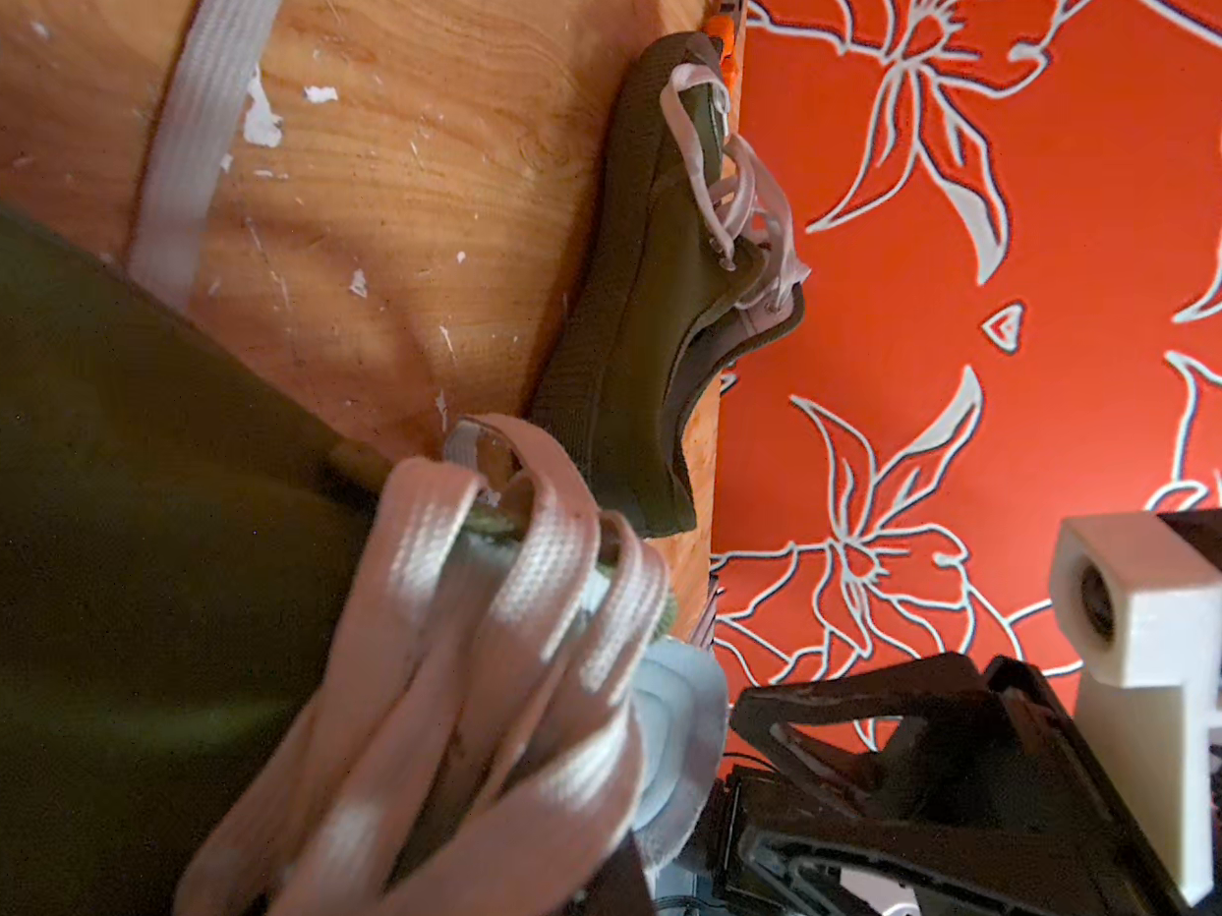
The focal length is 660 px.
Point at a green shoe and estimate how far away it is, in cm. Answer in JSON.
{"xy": [688, 294], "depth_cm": 27.8}
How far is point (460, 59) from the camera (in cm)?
21.1
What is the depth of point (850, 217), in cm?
66.6
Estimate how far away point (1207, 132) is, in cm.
54.9
